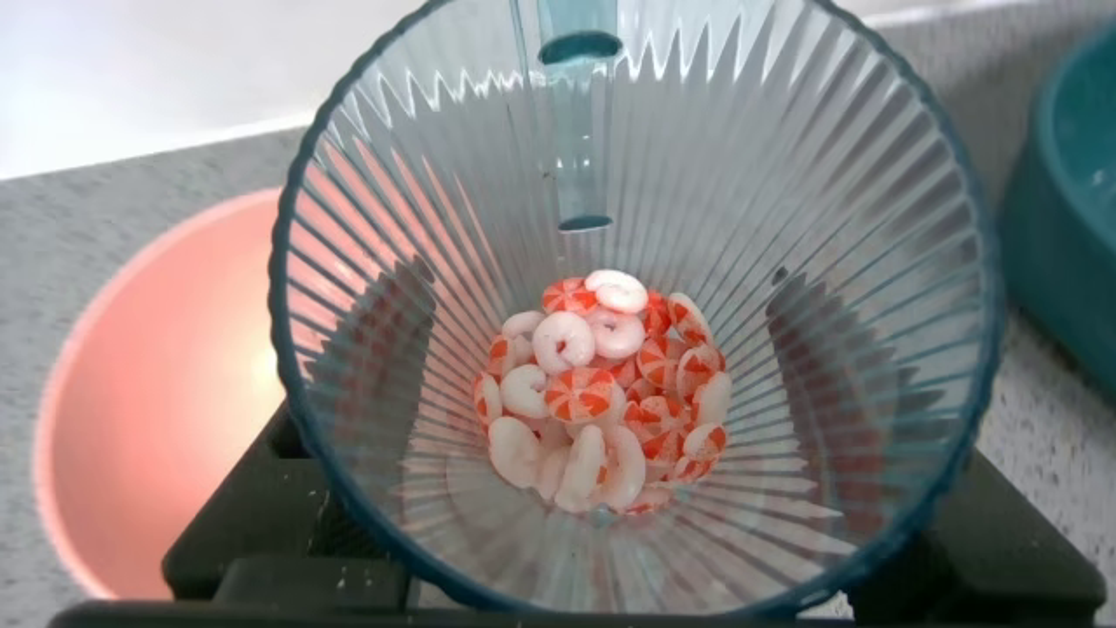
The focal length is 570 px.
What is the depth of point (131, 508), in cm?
18.7
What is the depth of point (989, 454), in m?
0.223
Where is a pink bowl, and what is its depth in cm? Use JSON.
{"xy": [157, 435], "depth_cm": 20.8}
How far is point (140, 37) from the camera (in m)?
0.264
